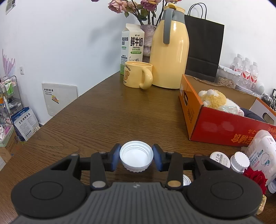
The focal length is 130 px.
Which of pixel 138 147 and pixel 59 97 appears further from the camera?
pixel 59 97

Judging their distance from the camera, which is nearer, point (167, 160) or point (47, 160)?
point (167, 160)

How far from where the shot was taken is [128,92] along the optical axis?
0.39m

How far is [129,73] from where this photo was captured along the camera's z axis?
0.40 m

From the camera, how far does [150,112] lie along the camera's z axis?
298mm

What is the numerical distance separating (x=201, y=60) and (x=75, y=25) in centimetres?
79.1

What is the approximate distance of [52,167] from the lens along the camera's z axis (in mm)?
70

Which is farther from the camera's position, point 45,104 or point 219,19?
point 45,104

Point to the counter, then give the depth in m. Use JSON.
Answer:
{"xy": [107, 113], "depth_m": 0.275}

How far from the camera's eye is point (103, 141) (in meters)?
0.20

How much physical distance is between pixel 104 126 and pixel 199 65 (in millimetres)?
504

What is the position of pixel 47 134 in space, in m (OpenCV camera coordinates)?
(-0.168, 0.035, 0.198)

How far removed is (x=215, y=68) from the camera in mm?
485

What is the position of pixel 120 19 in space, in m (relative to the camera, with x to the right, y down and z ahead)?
(-0.091, -0.534, 0.566)

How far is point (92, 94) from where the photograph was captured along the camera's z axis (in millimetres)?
357

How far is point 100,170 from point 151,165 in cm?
11.0

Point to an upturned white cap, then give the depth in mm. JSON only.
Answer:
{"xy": [136, 156], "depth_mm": 130}

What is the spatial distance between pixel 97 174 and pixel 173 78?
42.5 cm

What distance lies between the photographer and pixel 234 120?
17.4cm
